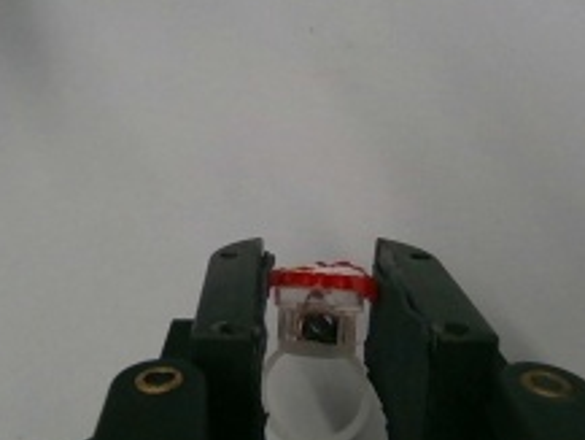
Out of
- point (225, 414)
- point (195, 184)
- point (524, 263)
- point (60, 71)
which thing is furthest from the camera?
point (60, 71)

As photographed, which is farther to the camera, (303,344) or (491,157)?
(491,157)

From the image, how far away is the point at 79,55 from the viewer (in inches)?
7.12

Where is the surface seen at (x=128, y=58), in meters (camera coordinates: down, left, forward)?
(-0.049, 0.050, 0.177)

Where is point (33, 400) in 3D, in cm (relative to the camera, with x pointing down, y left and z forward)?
(4.5, 6.4, 13.9)

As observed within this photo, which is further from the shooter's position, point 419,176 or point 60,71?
point 60,71

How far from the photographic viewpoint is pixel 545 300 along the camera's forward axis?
0.431 ft

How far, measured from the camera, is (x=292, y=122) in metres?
0.159

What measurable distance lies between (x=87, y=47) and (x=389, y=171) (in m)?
0.103

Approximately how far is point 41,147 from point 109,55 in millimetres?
35

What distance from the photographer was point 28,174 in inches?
6.54

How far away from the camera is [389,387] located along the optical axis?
86 millimetres

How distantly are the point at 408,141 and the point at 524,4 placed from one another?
51 mm

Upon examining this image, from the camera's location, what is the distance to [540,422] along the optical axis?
6.1 centimetres

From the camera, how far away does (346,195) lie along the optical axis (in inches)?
5.84

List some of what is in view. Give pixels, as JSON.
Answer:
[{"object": "small red-topped ring", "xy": [322, 325]}]

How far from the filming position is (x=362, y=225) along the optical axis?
14.5 centimetres

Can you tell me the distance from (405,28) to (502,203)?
58 mm
